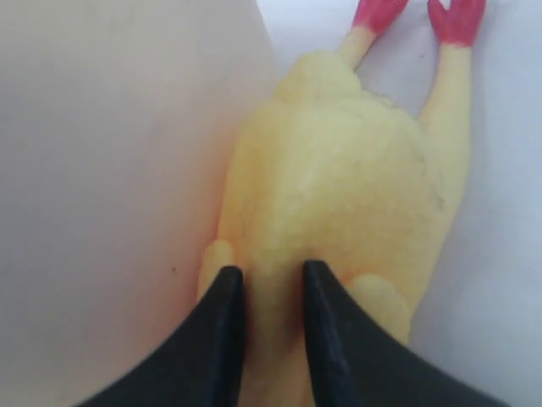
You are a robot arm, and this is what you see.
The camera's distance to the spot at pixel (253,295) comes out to 107 mm.
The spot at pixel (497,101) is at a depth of 169 mm.
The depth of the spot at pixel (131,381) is 67 mm.
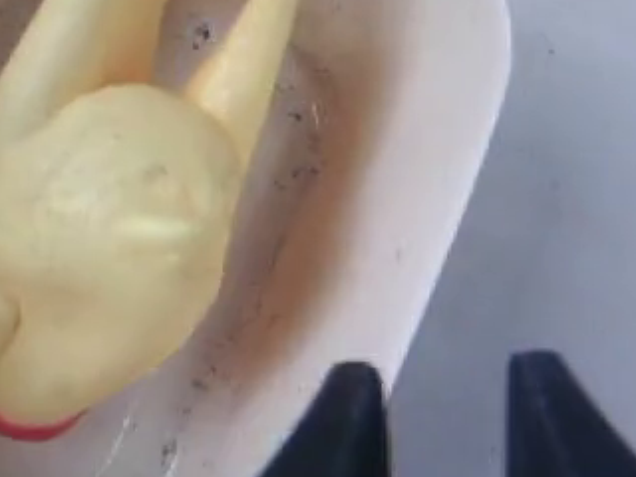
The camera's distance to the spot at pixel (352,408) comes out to 104 mm.
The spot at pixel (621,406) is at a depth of 468 mm.
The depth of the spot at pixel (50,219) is 291 mm.
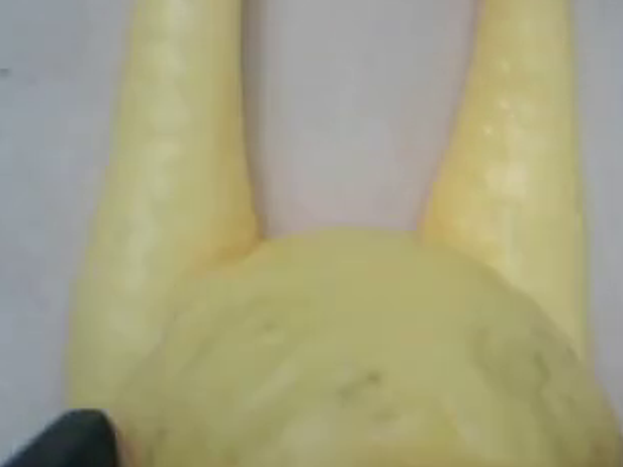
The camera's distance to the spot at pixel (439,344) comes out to 121 mm.
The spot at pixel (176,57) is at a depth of 147 mm.
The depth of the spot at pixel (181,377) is 123 mm.
